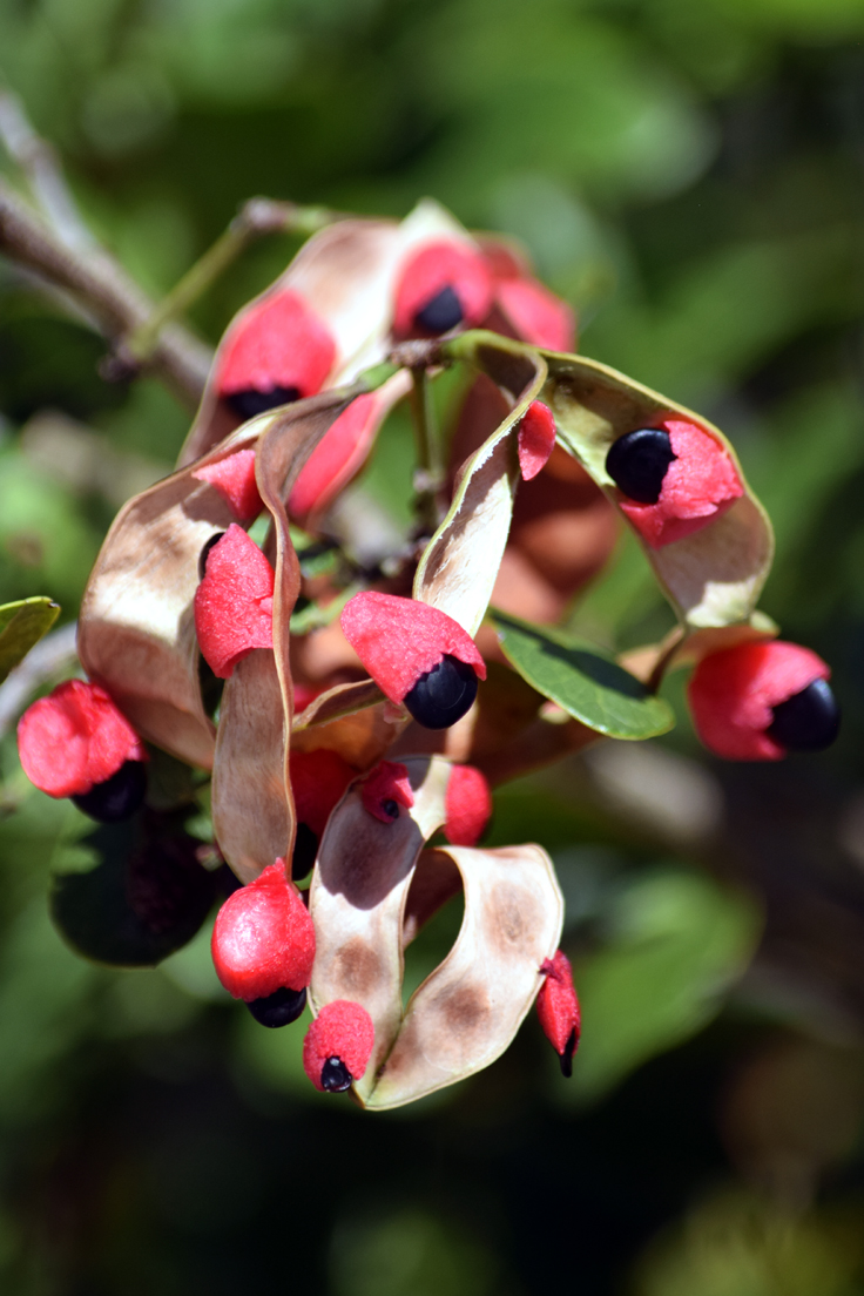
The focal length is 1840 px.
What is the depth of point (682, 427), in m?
0.13
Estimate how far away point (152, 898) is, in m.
0.14
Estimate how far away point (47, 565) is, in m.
0.21
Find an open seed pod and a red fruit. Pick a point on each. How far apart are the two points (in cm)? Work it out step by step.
Open seed pod: at (396, 915), depth ≈ 12.4 cm
Red fruit: at (234, 601), depth ≈ 12.2 cm
Difference across the image ≈ 2.4 cm
Depth difference = 12.4 − 12.2 = 0.2 cm
Distance = √(difference across the image² + depth difference²) = √(2.4² + 0.2²) = 2.4 cm
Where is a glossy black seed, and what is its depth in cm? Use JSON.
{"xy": [441, 694], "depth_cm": 11.7}
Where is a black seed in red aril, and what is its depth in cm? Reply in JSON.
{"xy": [805, 720], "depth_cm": 14.0}
